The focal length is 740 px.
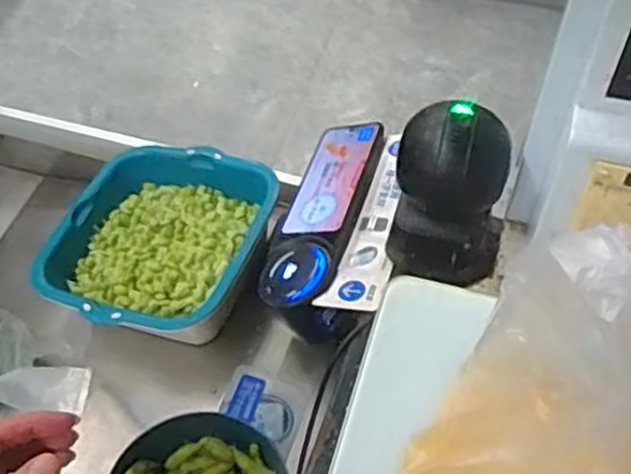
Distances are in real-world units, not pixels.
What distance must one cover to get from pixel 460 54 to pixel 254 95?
28.23 inches

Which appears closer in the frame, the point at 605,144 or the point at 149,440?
the point at 605,144

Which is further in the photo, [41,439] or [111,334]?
[111,334]

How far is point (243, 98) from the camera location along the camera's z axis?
7.632 feet

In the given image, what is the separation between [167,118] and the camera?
2383 millimetres

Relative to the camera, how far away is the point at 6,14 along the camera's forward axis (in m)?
2.596

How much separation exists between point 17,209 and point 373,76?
159.2cm

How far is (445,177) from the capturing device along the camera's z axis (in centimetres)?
59.0

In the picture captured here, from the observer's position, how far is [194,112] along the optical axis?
7.533 feet

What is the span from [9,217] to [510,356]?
0.804 metres

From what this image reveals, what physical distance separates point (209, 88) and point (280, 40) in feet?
0.959

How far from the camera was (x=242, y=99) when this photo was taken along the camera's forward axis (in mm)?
2321

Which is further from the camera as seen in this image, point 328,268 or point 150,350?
point 150,350

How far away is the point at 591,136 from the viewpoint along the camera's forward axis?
1.664ft

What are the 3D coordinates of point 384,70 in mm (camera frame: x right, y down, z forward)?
(224, -543, 2425)

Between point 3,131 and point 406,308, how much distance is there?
73.7 cm

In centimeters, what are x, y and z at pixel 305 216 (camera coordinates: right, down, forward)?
(-1.0, -2.1, 76.1)

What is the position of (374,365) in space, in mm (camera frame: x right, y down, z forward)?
(42, 91, 523)

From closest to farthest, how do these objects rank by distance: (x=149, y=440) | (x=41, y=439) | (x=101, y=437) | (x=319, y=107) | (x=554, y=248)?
1. (x=554, y=248)
2. (x=41, y=439)
3. (x=149, y=440)
4. (x=101, y=437)
5. (x=319, y=107)

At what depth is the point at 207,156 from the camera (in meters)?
0.870

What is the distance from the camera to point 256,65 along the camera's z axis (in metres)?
2.453

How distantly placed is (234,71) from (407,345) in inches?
81.09

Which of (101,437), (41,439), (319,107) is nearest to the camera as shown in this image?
(41,439)
